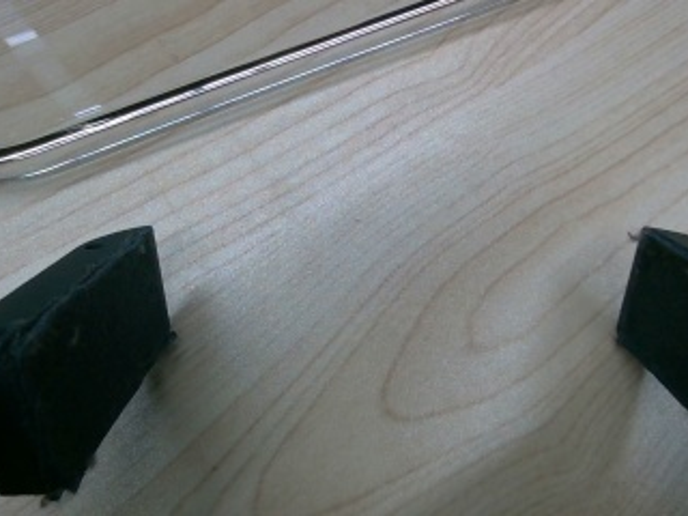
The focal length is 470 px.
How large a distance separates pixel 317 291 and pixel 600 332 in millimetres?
83

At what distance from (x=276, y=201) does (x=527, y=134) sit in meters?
0.09

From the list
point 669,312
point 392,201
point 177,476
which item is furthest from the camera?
point 392,201

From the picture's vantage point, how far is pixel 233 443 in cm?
12.0

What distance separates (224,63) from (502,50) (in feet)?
0.32

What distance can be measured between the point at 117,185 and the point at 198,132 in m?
0.03

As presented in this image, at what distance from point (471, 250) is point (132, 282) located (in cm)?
9.5

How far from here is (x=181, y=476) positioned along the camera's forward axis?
0.12 m

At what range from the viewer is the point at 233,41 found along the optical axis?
0.16m

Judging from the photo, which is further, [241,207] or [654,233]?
[241,207]

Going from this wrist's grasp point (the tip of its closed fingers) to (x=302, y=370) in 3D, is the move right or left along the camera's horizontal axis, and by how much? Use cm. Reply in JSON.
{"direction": "left", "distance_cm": 2.5}

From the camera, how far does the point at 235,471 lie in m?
0.12

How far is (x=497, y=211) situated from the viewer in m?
0.14

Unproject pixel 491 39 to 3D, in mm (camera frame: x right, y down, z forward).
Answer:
(54, -80, 168)

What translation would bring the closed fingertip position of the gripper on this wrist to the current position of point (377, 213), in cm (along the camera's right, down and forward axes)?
(-0.4, -2.0, 3.1)

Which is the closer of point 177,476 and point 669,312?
point 669,312

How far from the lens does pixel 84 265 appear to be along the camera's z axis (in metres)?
0.08

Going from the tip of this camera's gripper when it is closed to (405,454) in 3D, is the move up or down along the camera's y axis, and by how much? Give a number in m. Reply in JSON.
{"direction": "down", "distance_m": 0.045}

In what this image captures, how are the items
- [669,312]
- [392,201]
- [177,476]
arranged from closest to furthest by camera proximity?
[669,312], [177,476], [392,201]

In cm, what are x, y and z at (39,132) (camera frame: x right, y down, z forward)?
(-9.4, -3.9, 14.5)

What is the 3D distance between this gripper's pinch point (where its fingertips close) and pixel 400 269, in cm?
2.6

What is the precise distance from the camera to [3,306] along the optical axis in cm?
6.5

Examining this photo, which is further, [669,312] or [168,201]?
[168,201]

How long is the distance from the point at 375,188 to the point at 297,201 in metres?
0.02

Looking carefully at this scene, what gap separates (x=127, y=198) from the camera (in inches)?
5.61

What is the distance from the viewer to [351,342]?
0.13 meters

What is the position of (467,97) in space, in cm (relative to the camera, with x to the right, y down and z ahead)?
(4.3, -5.5, 15.8)
